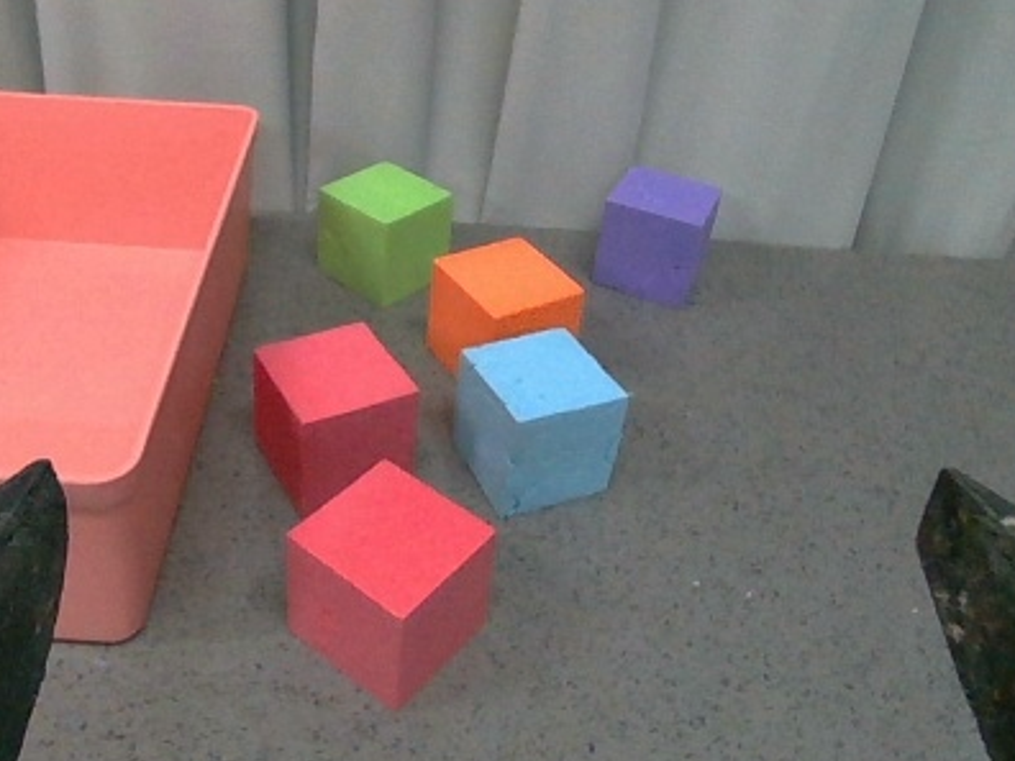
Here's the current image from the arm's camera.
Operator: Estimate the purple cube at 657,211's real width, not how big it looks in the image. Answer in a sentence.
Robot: A gripper closing on the purple cube at 657,211 needs an opening of about 6.5 cm.
